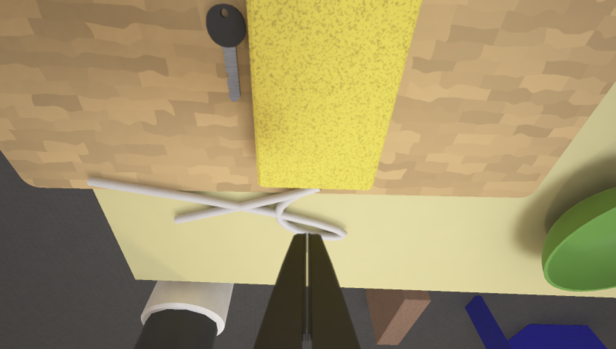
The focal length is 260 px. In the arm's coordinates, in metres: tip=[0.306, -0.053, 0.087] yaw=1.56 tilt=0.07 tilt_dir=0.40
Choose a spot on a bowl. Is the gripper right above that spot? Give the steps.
Bowl: pixel (585, 249)
Where the gripper would land: (304, 162)
Error right in the image ≈ 0.272 m
Error up in the image ≈ -0.119 m
Image right, in the arm's axes = (cos(yaw), sin(yaw)) = (cos(1.56), sin(1.56)) = (0.011, 1.000)
Image up, in the arm's axes = (-sin(yaw), cos(yaw)) = (-1.000, 0.011)
Move = error right × image right + error up × image up = 0.272 × (0.011, 1.000) + (-0.119) × (-1.000, 0.011) = (0.122, 0.271) m
Goal = tip + move = (0.306, -0.053) + (0.122, 0.271) = (0.428, 0.218) m
Length of the move = √(0.122² + 0.271²) = 0.297 m
Lined up (within 0.02 m)? 0.297 ≥ 0.02, so no
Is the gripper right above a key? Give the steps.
Key: pixel (228, 40)
Where the gripper would land: (304, 162)
Error right in the image ≈ -0.040 m
Error up in the image ≈ 0.063 m
Image right, in the arm's axes = (cos(yaw), sin(yaw)) = (cos(1.56), sin(1.56)) = (0.011, 1.000)
Image up, in the arm's axes = (-sin(yaw), cos(yaw)) = (-1.000, 0.011)
Move = error right × image right + error up × image up = -0.040 × (0.011, 1.000) + 0.063 × (-1.000, 0.011) = (-0.063, -0.039) m
Goal = tip + move = (0.306, -0.053) + (-0.063, -0.039) = (0.243, -0.092) m
Length of the move = √((-0.063)² + (-0.039)²) = 0.074 m
Lined up (within 0.02 m)? 0.074 ≥ 0.02, so no
